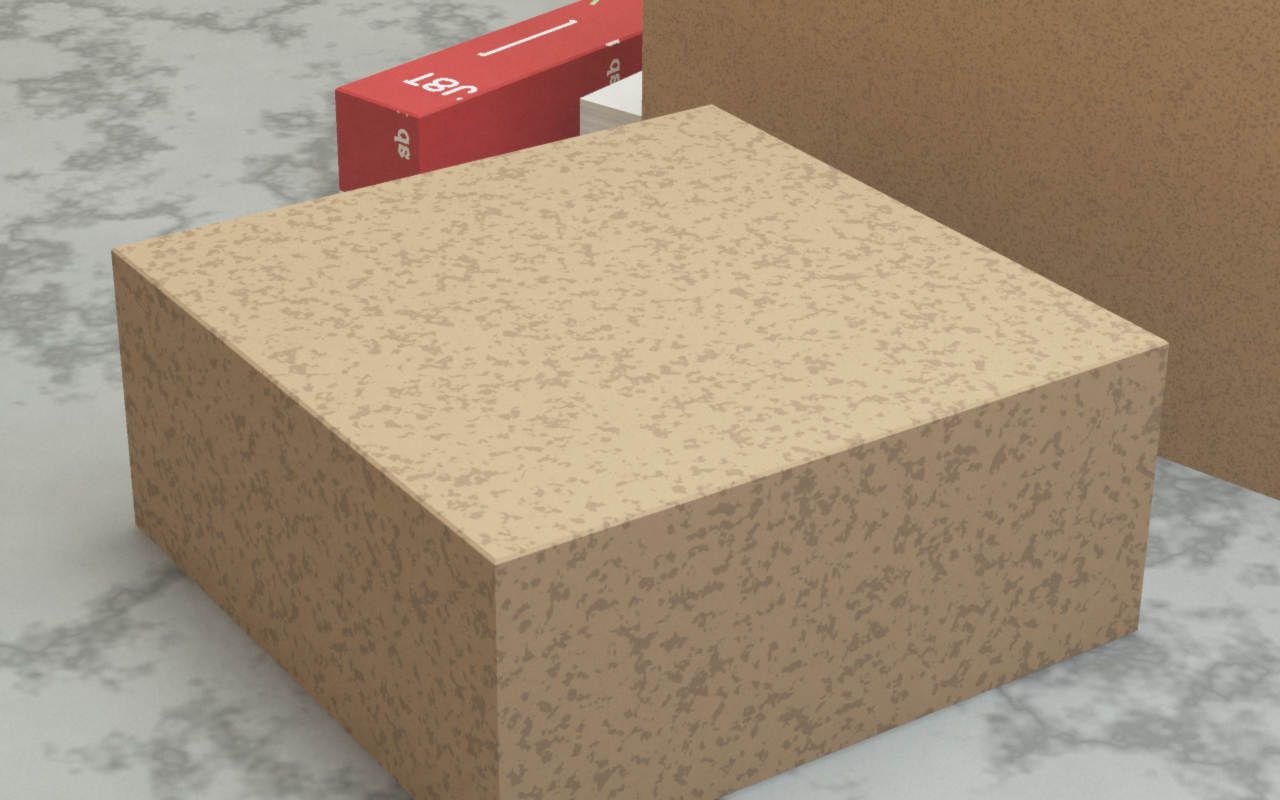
the box at (x=634, y=459) distance from lens: 23.4 inches
farther item, point (x=96, y=710) vs point (x=278, y=196): point (x=278, y=196)
depth to point (x=39, y=1): 44.1 inches
which farther point (x=535, y=7) vs point (x=291, y=265): point (x=535, y=7)
